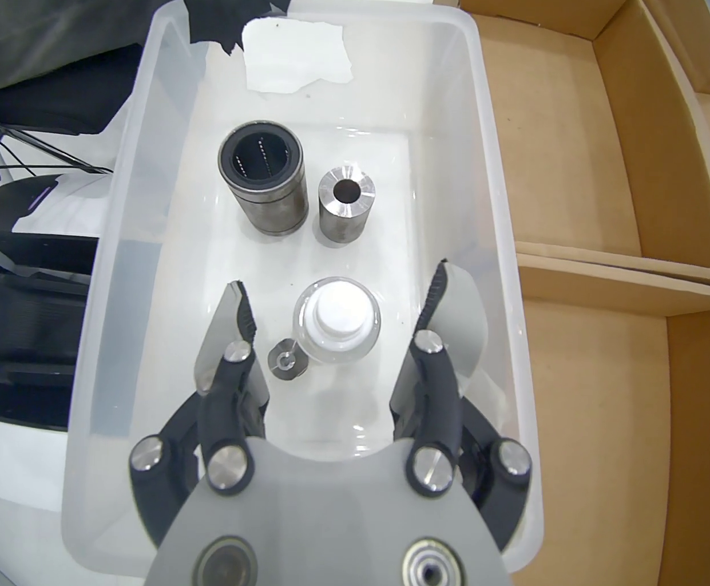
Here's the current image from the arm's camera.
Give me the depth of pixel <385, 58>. approximately 18.3 cm
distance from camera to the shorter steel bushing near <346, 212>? approximately 18.0 cm
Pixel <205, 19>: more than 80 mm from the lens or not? yes
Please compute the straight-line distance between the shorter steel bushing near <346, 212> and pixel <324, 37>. approximately 11.7 cm
